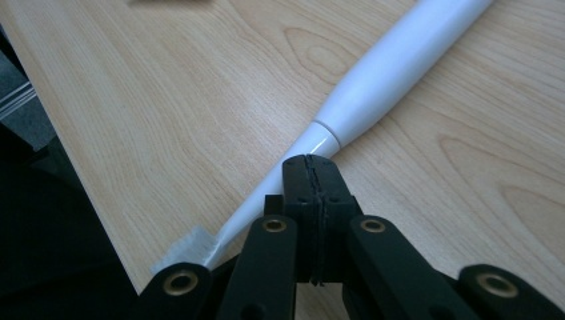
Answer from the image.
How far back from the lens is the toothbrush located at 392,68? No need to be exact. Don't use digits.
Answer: Twelve centimetres
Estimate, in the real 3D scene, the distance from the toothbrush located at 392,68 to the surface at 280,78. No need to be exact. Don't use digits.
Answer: Five centimetres
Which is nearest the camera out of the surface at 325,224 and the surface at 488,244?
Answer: The surface at 325,224
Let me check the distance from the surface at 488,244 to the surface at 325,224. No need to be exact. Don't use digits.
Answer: Seven centimetres
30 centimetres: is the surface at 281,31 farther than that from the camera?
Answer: No
